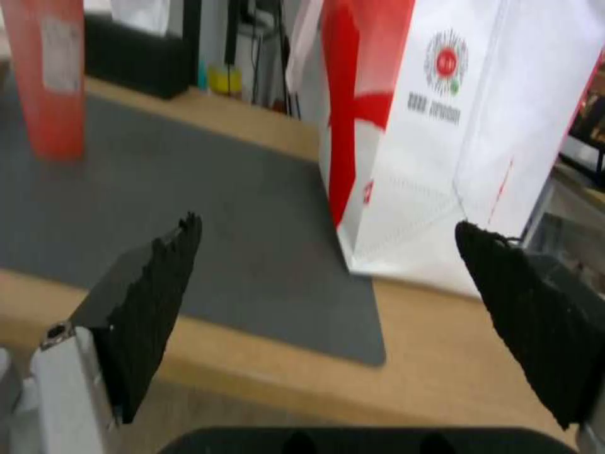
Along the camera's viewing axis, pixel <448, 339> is thirteen inches out.
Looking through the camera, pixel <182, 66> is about twenty-nine inches away.
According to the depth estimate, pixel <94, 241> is twelve inches from the camera.
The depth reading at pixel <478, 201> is thirteen inches.
